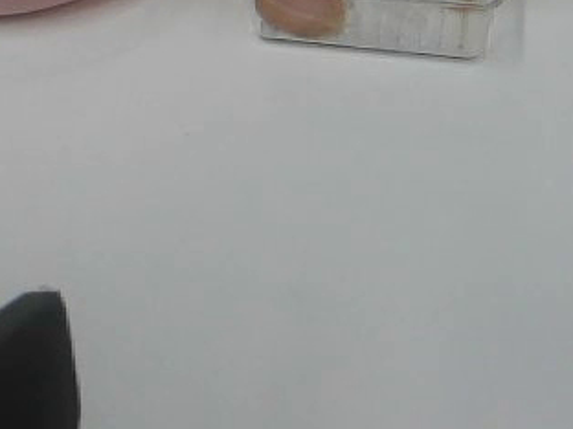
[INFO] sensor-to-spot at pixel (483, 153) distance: 432mm
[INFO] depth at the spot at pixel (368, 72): 465mm
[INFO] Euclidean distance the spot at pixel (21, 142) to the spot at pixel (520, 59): 251mm
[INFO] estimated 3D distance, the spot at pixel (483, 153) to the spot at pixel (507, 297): 77mm
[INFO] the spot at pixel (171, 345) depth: 392mm
